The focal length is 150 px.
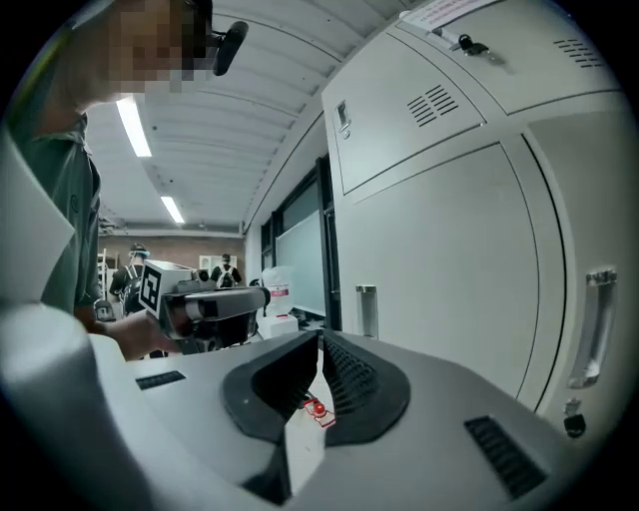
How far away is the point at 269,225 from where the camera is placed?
11.393 feet

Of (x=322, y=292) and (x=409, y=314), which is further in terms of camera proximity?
(x=322, y=292)

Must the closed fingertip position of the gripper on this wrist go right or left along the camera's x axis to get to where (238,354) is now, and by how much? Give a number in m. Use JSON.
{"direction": "left", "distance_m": 0.035}

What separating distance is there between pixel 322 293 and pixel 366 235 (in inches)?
57.65

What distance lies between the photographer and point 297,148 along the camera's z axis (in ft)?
4.754

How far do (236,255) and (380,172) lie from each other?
14.490 feet

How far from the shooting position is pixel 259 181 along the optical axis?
2.306 meters

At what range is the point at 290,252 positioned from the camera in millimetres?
2325

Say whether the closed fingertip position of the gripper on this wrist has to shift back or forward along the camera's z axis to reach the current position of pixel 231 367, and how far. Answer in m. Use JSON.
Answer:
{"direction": "back", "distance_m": 0.056}

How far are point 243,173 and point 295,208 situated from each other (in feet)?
3.297

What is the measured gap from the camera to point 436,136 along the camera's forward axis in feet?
0.441

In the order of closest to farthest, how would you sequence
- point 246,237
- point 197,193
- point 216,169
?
point 216,169 < point 197,193 < point 246,237

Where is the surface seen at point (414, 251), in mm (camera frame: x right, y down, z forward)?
(119, -7, 172)

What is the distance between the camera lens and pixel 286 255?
8.003 feet

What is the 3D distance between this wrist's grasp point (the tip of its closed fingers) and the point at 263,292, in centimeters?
9.6

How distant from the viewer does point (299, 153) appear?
1.502m

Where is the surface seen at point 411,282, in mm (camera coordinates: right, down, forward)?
(116, 34, 174)

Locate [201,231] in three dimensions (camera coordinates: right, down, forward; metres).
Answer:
(-3.146, -0.669, 3.345)

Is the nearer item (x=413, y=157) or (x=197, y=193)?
(x=413, y=157)

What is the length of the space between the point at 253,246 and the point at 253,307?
367.0 centimetres

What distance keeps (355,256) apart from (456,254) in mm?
152

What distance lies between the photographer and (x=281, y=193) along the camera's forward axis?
231.4cm

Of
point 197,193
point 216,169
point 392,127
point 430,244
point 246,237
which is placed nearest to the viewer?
point 430,244

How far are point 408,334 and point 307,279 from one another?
5.793 feet

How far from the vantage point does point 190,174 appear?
171.0 cm

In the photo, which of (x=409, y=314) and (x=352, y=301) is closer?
(x=409, y=314)

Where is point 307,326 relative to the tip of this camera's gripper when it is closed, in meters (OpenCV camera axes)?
(-0.205, 1.055, 2.128)
